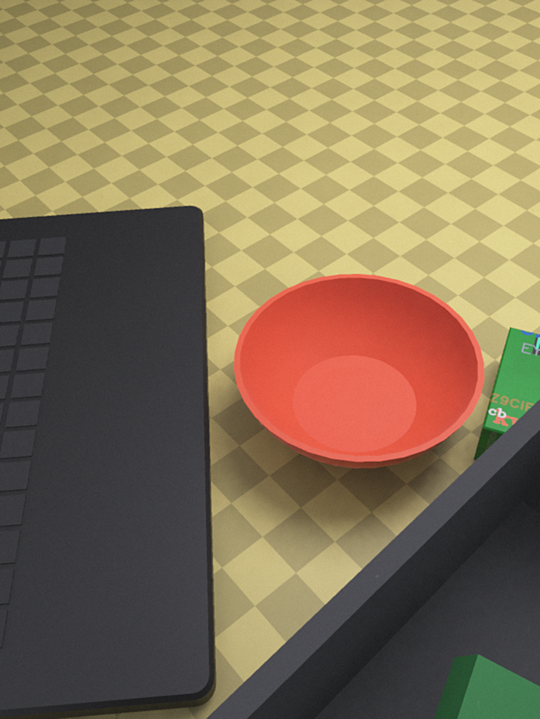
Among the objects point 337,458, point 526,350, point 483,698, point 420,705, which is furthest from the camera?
point 526,350

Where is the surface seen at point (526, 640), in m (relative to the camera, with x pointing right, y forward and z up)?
(0.107, 0.322, -0.117)

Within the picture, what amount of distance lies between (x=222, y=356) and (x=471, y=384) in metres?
0.140

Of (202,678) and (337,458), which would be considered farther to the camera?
(337,458)

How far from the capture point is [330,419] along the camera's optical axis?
0.400m

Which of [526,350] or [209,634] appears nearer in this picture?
[209,634]

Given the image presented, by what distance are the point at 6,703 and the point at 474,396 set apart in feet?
0.785

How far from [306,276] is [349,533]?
0.178 meters

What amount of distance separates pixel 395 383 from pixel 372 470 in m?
0.055

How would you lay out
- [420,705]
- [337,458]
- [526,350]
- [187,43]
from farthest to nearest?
[187,43] → [526,350] → [337,458] → [420,705]

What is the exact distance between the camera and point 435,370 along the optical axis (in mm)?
406

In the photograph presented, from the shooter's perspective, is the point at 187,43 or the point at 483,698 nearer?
the point at 483,698

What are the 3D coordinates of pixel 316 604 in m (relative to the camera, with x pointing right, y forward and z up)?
(0.021, 0.339, -0.107)

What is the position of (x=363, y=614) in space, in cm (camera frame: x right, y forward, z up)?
(3.2, 26.8, -8.8)

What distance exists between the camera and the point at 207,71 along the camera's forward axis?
0.649 metres

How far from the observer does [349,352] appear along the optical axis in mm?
428

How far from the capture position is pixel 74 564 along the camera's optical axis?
1.122ft

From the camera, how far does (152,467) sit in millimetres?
374

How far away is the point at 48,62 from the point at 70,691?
54.4 cm

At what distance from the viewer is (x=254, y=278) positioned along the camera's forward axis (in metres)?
0.479

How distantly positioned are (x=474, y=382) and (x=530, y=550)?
0.265 ft

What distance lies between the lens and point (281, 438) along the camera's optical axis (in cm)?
35.0

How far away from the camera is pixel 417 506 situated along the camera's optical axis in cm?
36.9
